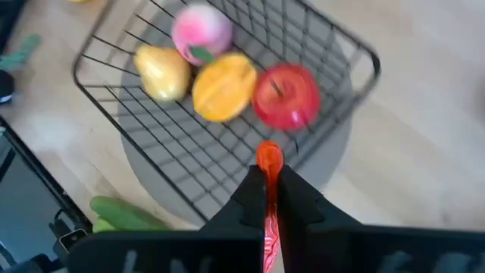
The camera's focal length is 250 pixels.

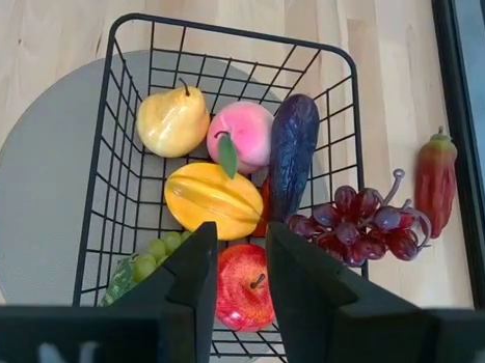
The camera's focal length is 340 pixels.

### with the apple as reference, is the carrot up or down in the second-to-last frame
down

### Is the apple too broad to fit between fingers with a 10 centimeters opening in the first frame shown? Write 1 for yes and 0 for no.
0

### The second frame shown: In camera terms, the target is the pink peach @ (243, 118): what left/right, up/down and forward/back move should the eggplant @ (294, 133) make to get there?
4.4 centimeters to the left, 1.9 centimeters up, 2.7 centimeters forward

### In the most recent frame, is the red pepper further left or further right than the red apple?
right

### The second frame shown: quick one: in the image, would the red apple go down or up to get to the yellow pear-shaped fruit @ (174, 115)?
up

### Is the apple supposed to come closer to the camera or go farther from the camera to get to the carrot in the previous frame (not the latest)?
closer

